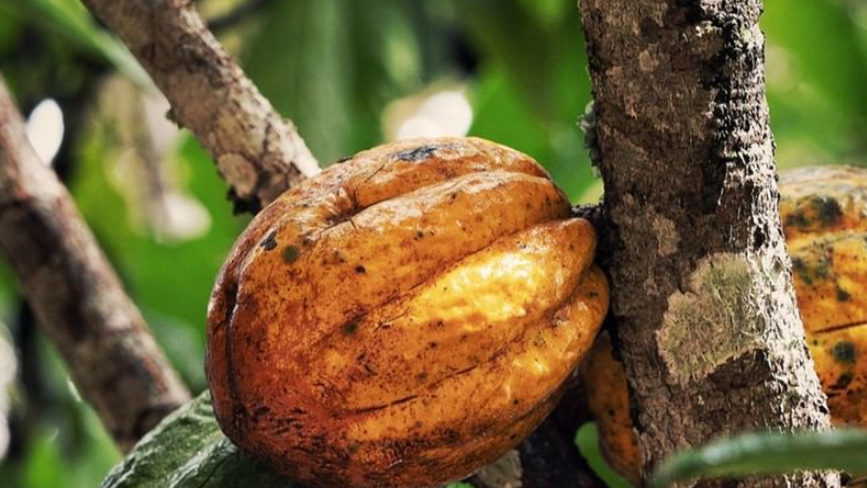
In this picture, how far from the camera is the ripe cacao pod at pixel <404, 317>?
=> 659 millimeters or so.
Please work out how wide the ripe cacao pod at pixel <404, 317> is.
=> 95 millimeters wide.
